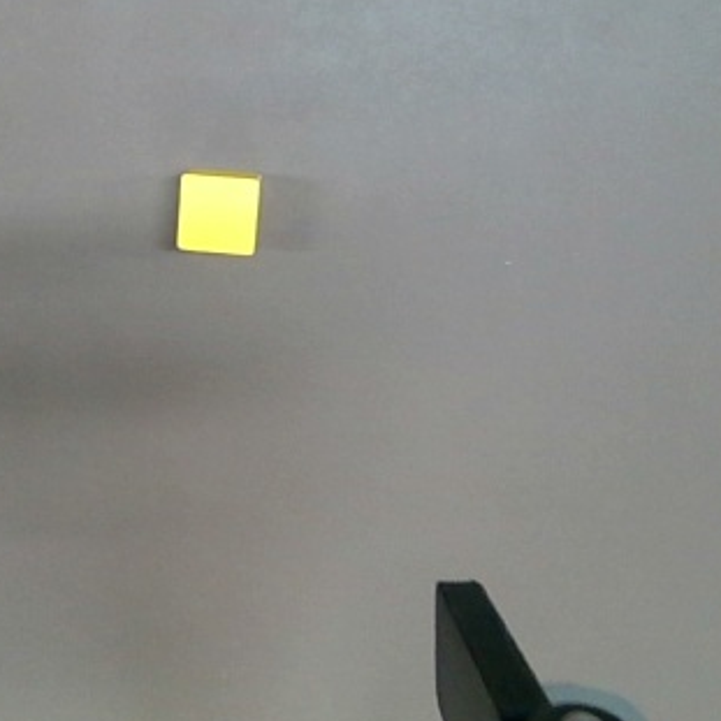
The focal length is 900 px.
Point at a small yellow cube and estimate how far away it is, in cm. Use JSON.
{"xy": [219, 200], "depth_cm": 57.0}
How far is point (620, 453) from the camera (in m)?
0.63
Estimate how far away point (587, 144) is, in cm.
59.2
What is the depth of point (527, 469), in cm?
63.6
